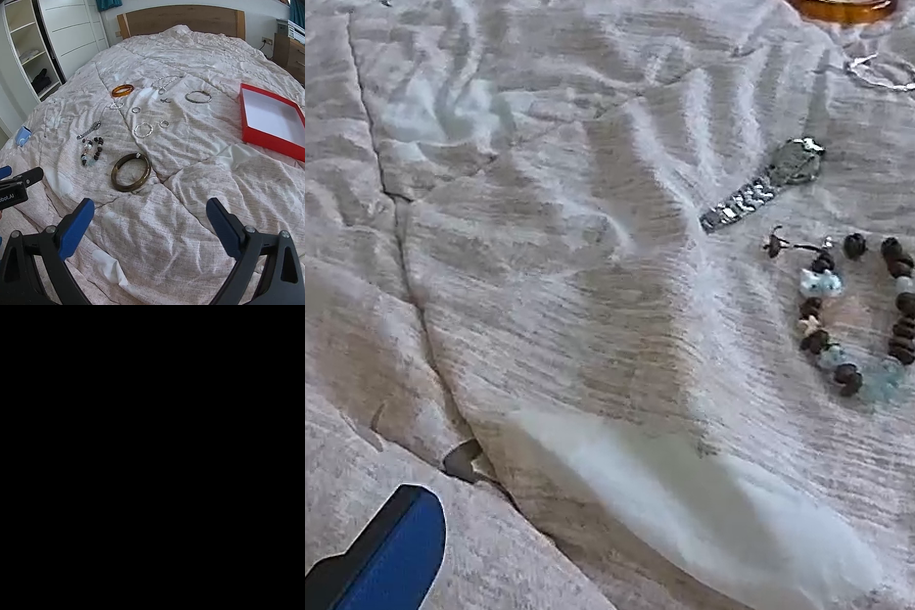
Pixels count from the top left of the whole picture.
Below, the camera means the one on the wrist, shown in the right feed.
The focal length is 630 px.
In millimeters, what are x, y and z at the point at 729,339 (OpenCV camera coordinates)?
(46, 14, 241)

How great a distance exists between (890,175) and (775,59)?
0.314 ft

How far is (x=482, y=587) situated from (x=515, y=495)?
5.0 centimetres

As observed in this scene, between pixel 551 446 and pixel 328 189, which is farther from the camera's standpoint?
pixel 328 189

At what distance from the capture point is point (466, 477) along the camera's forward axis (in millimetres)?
227

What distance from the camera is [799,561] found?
173mm

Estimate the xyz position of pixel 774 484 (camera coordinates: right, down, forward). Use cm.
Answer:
(5.2, 5.8, 19.1)

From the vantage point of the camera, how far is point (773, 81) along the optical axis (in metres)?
0.308

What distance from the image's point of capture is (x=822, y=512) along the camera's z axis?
0.184m

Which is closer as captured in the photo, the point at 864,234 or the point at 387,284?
the point at 864,234

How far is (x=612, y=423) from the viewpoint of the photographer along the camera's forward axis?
8.92 inches

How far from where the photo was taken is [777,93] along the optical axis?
1.000ft

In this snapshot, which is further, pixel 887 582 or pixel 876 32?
pixel 876 32

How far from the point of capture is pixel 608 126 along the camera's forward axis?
12.41 inches

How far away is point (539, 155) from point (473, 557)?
20.5cm

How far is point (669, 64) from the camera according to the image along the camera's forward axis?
12.96 inches

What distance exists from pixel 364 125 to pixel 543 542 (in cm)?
29.8
